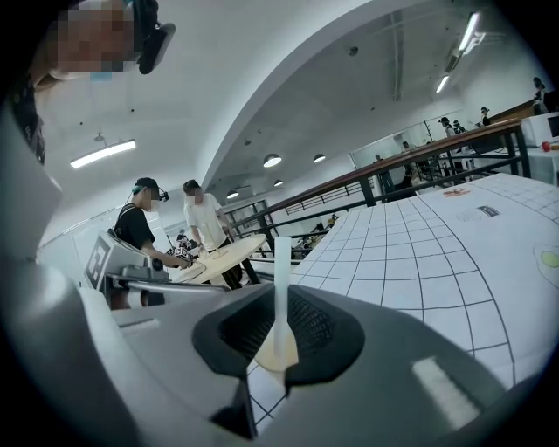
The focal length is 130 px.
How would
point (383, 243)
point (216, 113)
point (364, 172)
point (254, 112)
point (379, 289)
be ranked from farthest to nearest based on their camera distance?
point (216, 113)
point (254, 112)
point (364, 172)
point (383, 243)
point (379, 289)

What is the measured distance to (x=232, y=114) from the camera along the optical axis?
1.31m

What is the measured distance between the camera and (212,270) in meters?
0.81

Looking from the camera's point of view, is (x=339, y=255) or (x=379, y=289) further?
(x=339, y=255)

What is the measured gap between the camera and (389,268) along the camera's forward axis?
0.729ft

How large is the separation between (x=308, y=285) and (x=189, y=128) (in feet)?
12.34

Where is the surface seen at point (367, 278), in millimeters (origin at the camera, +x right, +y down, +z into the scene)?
(180, 118, 234)

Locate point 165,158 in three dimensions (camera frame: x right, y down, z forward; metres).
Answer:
(-2.782, -1.520, 2.410)

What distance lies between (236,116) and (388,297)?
1879 millimetres

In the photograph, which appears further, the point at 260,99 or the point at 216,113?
the point at 216,113

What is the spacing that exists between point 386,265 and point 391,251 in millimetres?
60

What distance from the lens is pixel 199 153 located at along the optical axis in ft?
7.82

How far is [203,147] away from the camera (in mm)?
2195

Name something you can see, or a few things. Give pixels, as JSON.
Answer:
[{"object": "straw", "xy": [281, 270]}]

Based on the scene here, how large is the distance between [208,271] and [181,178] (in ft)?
10.01

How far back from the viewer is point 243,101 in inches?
44.38

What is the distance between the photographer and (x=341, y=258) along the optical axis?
13.58 inches

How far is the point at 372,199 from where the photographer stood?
2.619 ft
